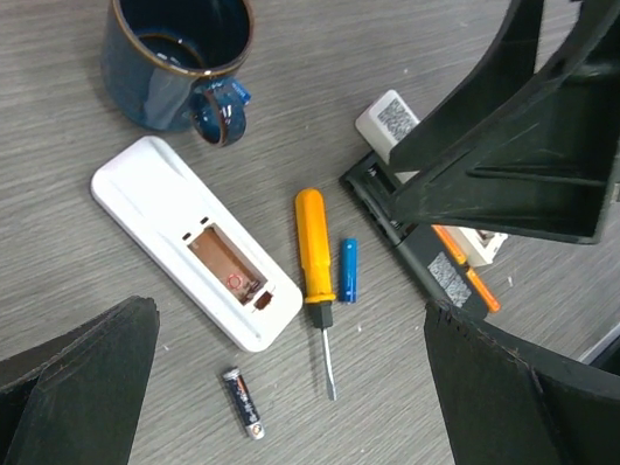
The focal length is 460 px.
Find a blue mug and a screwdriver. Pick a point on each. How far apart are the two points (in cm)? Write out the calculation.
Blue mug: at (179, 27), depth ≈ 25.0 cm
Screwdriver: at (308, 202), depth ≈ 29.2 cm
Difference in the image plane ≈ 11.7 cm
Depth difference = 29.2 - 25.0 = 4.2 cm
Total distance = sqrt(difference in the image plane^2 + depth difference^2) = sqrt(11.7^2 + 4.2^2) = 12.4 cm
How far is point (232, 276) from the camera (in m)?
0.258
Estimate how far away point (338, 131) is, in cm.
32.7
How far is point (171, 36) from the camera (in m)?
0.257
